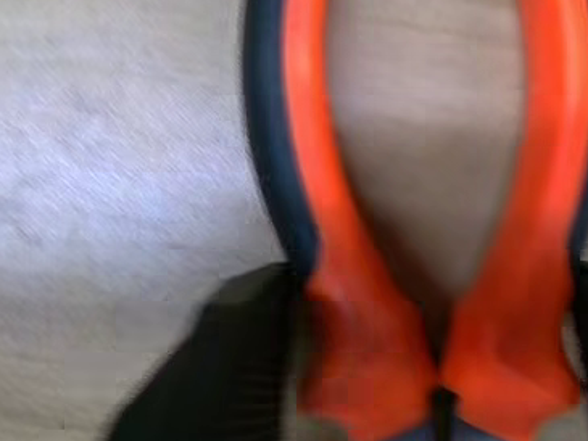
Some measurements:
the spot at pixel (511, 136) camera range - 10.4 cm
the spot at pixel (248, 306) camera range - 8.2 cm
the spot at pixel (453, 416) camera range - 9.1 cm
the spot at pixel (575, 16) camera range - 8.8 cm
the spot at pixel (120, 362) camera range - 10.9 cm
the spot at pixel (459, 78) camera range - 10.5 cm
